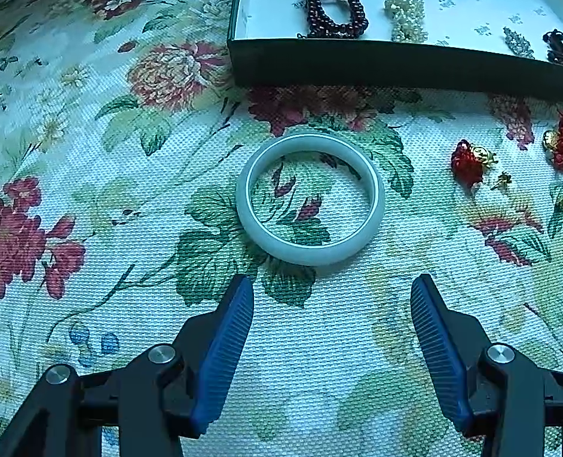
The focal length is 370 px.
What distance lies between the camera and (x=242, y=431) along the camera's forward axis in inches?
5.28

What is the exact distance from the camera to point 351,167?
0.605 feet

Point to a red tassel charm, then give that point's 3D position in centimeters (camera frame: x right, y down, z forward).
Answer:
(562,140), at (17.8, -5.3, 18.0)

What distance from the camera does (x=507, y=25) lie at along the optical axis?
0.806 feet

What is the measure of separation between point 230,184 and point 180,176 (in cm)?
2.8

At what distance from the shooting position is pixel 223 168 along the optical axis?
0.610ft

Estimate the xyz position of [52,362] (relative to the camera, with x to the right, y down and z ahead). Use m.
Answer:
(-0.111, 0.066, 0.144)

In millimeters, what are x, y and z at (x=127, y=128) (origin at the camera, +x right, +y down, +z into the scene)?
(-93, -56, 199)

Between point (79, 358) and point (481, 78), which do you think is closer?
point (79, 358)

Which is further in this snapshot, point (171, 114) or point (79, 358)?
point (171, 114)

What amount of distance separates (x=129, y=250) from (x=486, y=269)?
0.173 m

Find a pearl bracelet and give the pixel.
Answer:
[405,17]

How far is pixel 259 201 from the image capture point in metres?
0.177

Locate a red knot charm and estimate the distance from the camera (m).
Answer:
[470,161], 0.169 m

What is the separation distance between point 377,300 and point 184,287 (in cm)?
8.5

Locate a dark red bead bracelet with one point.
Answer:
(333, 9)

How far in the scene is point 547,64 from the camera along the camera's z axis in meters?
0.175

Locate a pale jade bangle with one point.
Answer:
[308, 200]

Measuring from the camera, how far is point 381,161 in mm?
186

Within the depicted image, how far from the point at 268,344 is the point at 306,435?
0.137 feet

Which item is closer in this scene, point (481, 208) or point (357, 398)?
point (357, 398)

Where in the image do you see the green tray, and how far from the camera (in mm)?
[428,69], 193 mm

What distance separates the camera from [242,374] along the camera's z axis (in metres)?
0.144
